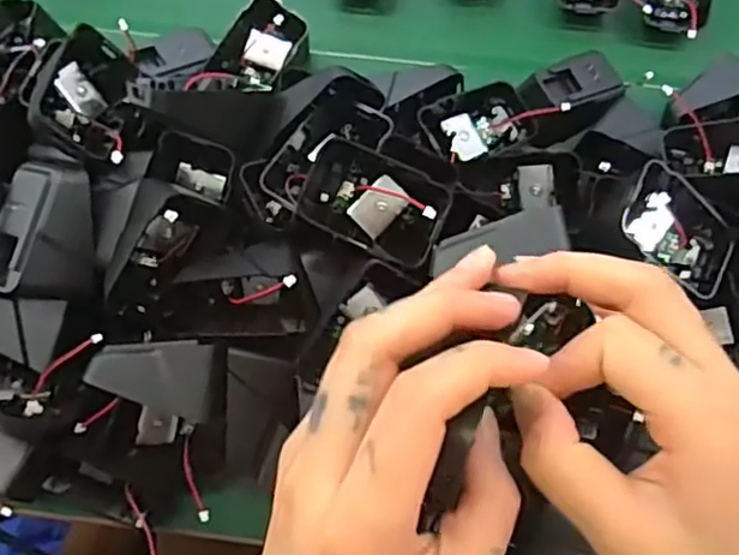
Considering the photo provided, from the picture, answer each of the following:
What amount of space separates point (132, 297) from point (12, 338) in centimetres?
5.7

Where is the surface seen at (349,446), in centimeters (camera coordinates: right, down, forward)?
(-0.5, 4.8, 21.2)

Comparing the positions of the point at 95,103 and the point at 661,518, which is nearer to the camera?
the point at 661,518

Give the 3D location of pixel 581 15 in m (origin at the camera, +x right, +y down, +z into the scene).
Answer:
(0.143, -0.178, 0.464)

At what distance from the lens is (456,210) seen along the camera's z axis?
349 millimetres

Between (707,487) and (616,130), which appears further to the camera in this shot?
(616,130)

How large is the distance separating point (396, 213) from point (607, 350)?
15.3 cm

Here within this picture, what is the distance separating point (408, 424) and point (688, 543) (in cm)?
9.1

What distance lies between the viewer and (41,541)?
693 millimetres

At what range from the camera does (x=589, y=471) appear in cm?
22.5

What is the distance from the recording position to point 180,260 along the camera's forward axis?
38.1cm

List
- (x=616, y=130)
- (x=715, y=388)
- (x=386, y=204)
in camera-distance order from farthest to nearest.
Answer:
1. (x=616, y=130)
2. (x=386, y=204)
3. (x=715, y=388)

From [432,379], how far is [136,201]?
22.4 centimetres

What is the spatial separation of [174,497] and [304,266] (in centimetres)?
15.7

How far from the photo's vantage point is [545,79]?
0.414 metres

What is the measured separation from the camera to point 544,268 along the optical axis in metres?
0.247

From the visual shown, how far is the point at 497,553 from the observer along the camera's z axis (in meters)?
0.231

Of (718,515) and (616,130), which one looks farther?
(616,130)

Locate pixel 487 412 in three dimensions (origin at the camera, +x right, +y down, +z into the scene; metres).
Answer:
(0.041, 0.045, 0.248)

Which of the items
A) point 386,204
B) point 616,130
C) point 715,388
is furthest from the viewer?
point 616,130

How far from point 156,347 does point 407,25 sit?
0.273 metres

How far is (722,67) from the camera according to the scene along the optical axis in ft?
1.359

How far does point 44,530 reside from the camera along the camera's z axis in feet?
2.285
